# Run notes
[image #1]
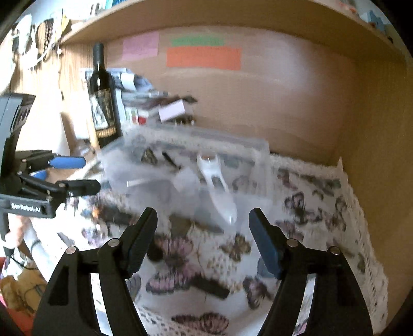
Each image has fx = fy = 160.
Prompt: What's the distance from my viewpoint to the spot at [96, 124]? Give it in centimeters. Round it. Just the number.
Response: 31

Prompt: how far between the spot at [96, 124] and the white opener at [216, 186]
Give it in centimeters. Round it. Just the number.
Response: 32

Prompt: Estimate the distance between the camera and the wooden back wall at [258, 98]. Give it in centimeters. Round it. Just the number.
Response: 36

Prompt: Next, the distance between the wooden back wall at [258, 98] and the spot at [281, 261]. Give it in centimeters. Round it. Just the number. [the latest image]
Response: 39

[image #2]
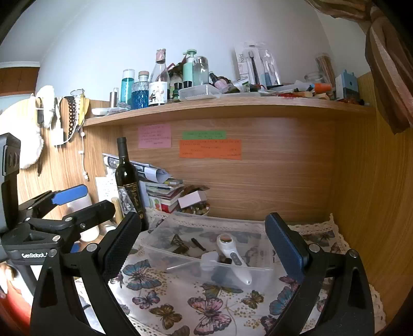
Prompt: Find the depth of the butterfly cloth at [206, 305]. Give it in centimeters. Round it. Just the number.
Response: 21

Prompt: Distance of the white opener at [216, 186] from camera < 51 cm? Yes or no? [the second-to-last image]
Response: Yes.

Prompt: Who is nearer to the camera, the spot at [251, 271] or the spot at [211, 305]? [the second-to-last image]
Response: spot at [211, 305]

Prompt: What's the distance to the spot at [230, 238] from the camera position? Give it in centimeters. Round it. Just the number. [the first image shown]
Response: 20

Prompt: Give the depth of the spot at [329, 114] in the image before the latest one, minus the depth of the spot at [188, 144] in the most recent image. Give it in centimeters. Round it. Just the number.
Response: -22

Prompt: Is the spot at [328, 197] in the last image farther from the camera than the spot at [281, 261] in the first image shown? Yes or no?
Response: Yes.

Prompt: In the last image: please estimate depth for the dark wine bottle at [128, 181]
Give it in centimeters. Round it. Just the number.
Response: 40

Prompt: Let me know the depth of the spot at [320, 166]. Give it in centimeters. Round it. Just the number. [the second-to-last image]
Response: 32

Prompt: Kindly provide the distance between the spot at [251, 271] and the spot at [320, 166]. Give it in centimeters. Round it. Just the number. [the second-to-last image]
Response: 32

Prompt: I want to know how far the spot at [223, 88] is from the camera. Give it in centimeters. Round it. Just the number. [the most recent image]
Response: 27

